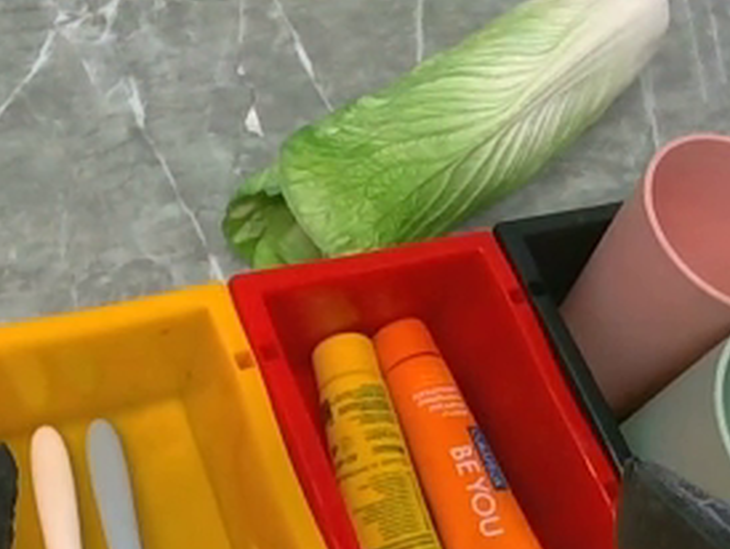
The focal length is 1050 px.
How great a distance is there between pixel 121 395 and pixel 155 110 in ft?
0.564

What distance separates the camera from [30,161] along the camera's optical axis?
49.4 centimetres

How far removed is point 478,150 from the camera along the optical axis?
48.3cm

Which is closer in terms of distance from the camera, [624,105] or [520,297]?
[520,297]

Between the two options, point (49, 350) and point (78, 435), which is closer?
point (49, 350)

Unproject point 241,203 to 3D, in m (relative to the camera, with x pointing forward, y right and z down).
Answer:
(0.469, -0.055, -0.031)

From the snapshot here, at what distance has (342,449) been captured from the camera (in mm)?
428

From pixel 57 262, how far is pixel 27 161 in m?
0.057

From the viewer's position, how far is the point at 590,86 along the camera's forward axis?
543mm

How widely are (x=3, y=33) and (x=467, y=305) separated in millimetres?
272

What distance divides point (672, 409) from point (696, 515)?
31.0 cm

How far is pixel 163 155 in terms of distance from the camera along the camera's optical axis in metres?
0.518

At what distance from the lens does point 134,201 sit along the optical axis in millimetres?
499

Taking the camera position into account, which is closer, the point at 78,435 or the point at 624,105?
the point at 78,435

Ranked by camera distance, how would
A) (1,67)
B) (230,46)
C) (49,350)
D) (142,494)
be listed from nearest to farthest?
1. (49,350)
2. (142,494)
3. (1,67)
4. (230,46)

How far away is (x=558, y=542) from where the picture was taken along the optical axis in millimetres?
421

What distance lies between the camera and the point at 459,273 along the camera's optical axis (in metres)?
0.449

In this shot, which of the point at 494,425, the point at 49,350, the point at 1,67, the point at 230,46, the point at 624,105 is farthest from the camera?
the point at 624,105

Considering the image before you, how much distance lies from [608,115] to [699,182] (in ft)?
0.593

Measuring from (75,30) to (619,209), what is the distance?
0.956ft

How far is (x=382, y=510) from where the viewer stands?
1.342 feet

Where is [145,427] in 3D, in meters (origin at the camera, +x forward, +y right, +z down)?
(0.436, -0.093, 0.065)

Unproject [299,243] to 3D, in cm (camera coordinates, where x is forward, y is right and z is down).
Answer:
(47.0, -2.9, -1.3)
